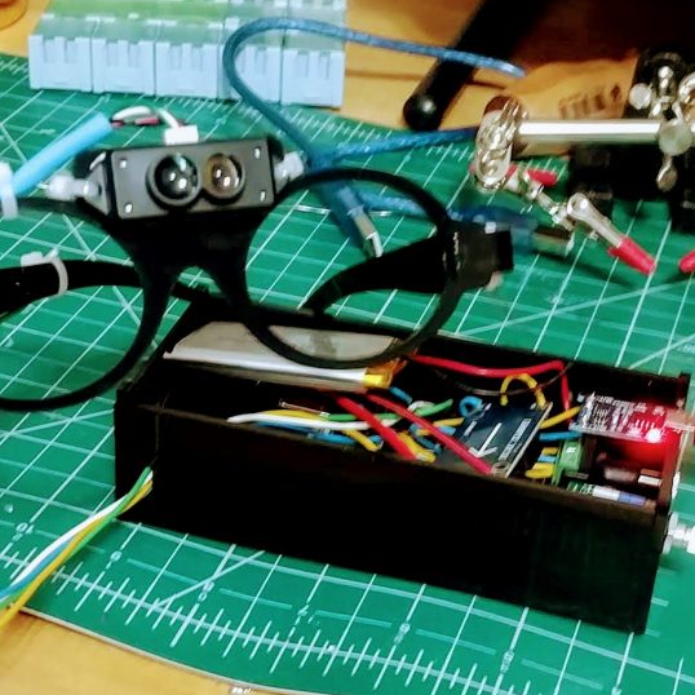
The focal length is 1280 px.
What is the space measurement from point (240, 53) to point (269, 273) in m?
0.19

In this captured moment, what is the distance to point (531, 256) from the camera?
0.69 meters

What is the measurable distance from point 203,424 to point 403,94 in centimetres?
42

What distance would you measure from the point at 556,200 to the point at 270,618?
0.34 metres

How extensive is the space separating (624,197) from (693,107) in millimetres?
83

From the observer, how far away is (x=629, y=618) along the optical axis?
47 cm

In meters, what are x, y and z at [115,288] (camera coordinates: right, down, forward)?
(-0.12, -0.03, 0.64)

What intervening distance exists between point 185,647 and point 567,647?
139 millimetres

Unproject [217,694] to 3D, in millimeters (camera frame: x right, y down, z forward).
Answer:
(-46, 121, 450)

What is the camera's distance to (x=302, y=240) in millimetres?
694

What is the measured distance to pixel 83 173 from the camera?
0.41 meters

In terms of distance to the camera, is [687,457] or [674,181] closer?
[687,457]

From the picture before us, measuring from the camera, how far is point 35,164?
403 millimetres

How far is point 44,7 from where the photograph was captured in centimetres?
90

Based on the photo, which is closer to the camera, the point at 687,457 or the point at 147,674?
the point at 147,674

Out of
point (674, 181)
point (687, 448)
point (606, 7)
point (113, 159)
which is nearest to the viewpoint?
point (113, 159)

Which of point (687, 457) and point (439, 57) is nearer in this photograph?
point (687, 457)

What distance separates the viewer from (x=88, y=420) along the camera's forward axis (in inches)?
22.1

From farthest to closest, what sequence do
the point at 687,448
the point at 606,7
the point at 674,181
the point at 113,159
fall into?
1. the point at 606,7
2. the point at 674,181
3. the point at 687,448
4. the point at 113,159

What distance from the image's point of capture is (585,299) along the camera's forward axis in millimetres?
658

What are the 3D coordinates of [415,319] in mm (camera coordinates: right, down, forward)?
(34, -14, 634)

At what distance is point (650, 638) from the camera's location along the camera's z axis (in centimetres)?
48

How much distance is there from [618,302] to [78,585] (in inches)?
12.5
